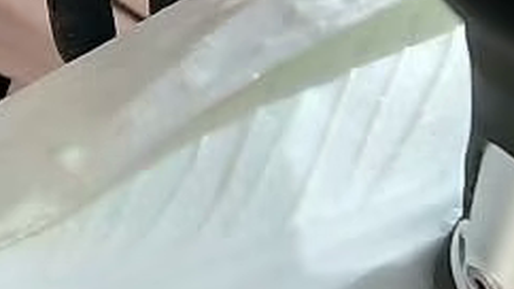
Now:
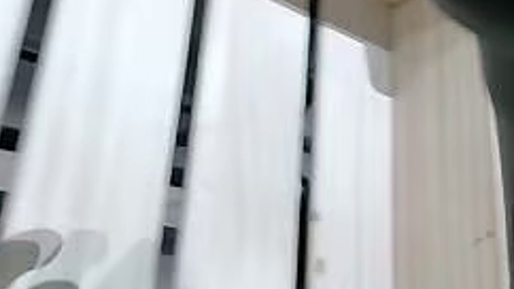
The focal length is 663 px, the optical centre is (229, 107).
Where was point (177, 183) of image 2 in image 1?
out of view
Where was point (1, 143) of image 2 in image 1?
out of view
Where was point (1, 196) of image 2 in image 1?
out of view
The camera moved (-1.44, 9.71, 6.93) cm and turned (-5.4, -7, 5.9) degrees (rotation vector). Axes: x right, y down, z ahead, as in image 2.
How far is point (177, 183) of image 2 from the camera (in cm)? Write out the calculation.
Match in image 1: out of view, so can't triangulate
Depth: about 35.2 cm
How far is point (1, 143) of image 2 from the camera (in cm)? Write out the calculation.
Match in image 1: out of view, so can't triangulate
Depth: about 29.8 cm
